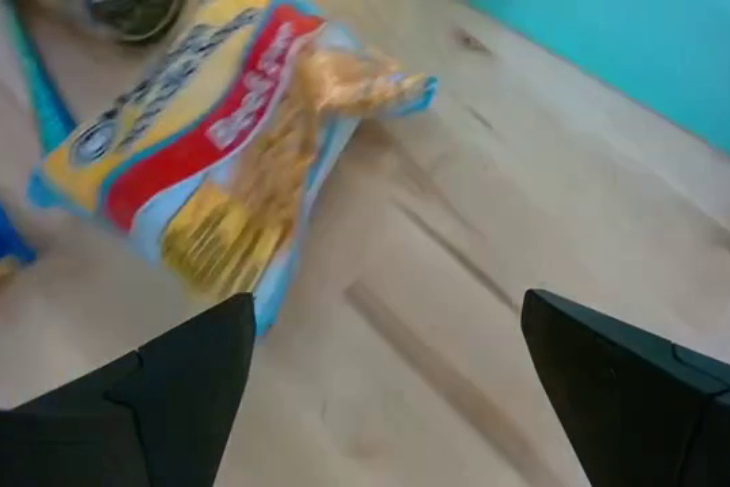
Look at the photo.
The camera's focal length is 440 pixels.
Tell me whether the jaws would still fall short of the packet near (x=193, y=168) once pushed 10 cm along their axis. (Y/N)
N.
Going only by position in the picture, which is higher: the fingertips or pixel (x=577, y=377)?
The fingertips.
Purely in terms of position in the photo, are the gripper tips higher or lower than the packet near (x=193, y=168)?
Lower.
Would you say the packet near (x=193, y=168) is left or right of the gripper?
Left.
